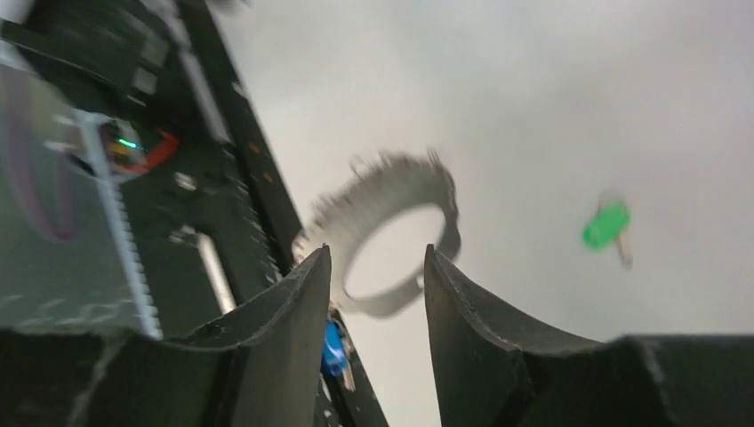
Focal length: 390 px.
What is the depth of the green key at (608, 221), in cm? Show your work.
True size ~ 5.1 cm
Opposite edges: (587, 246), (624, 205)
Apparent size = sqrt((624 - 587)**2 + (246 - 205)**2) = 55 px
Distance = focal length * true size / apparent size = 390 * 5.1 / 55 = 36.2 cm
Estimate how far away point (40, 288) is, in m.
0.352
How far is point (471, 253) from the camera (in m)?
0.347
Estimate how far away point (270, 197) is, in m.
0.370
